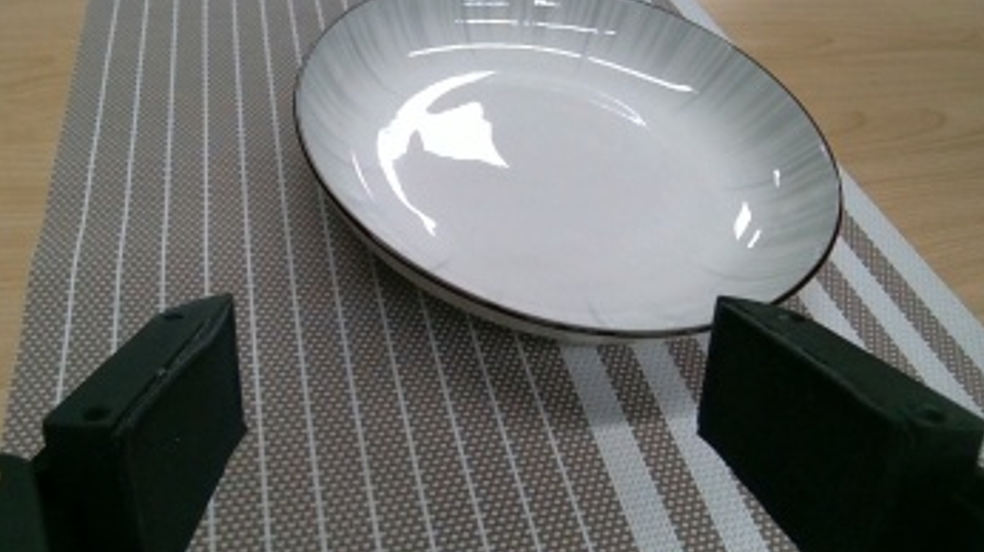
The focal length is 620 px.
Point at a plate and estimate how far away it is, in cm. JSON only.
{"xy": [570, 152], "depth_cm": 24.1}
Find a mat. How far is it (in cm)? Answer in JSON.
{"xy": [382, 496], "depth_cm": 15.5}
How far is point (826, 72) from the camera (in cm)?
29.8
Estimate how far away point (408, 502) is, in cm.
15.5
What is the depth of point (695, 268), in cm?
21.0
